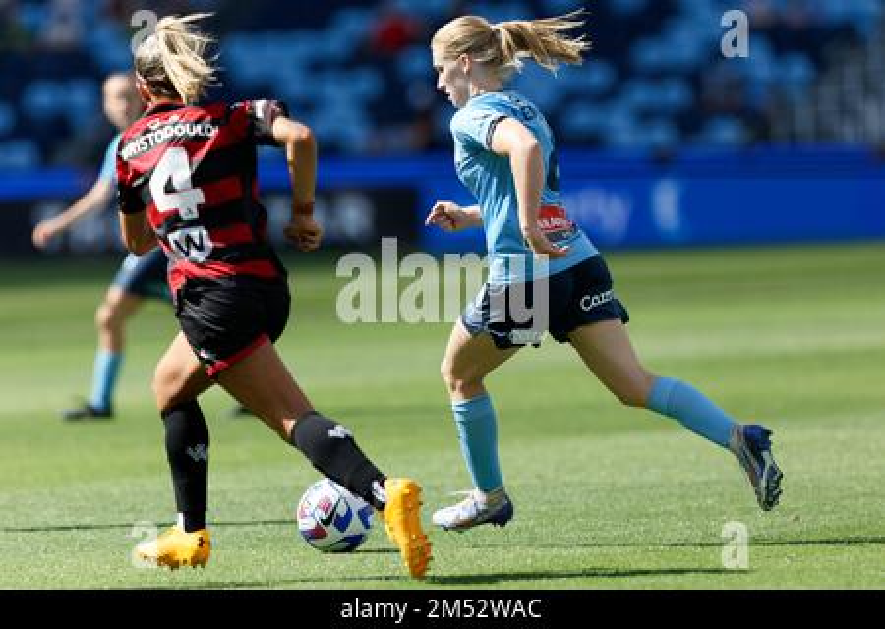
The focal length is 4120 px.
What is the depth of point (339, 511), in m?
16.547
